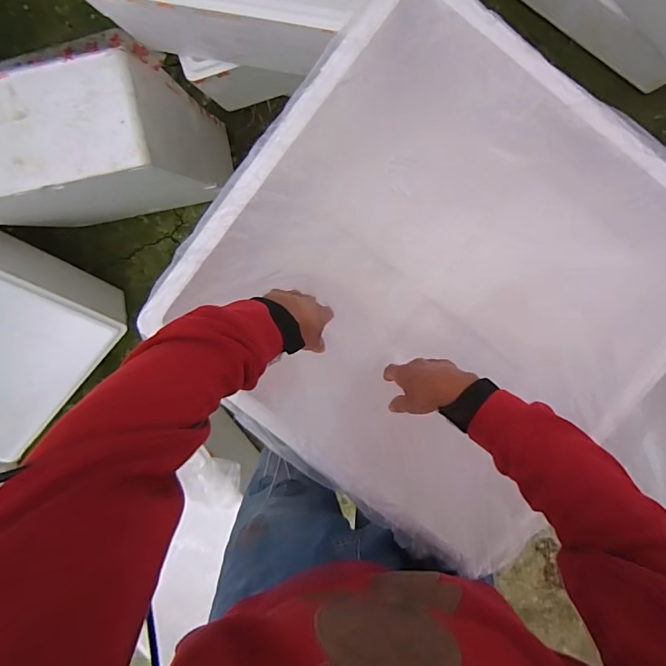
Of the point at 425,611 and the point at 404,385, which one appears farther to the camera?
the point at 404,385

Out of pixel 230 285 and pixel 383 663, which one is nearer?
pixel 383 663

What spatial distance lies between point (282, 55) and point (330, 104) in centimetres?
37.2

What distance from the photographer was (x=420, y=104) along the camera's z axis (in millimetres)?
431

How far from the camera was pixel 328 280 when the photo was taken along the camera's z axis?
0.566 metres

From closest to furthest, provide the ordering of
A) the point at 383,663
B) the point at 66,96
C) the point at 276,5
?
the point at 383,663, the point at 276,5, the point at 66,96

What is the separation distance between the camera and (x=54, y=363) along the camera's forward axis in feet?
5.226

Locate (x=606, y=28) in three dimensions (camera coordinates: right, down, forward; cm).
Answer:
(67.4, -74.9, 90.6)

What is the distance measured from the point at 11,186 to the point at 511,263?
81.4cm

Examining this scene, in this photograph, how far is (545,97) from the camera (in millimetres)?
372

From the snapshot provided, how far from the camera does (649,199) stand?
37.7cm

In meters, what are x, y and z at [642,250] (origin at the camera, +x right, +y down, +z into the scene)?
(0.316, -0.084, 0.397)

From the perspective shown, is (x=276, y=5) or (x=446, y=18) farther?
(x=276, y=5)

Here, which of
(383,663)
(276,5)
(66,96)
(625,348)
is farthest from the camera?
(66,96)

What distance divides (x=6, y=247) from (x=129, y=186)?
0.965 ft

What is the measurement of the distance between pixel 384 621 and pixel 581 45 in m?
1.332

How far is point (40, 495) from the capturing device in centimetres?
22.7

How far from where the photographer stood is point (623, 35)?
2.907ft

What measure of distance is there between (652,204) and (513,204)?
14.1 cm

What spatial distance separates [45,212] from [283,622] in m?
1.155

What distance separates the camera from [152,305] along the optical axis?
47.5cm

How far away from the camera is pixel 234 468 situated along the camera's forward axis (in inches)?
44.14

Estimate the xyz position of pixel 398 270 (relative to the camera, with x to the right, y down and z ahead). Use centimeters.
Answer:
(9.5, -8.9, 58.2)
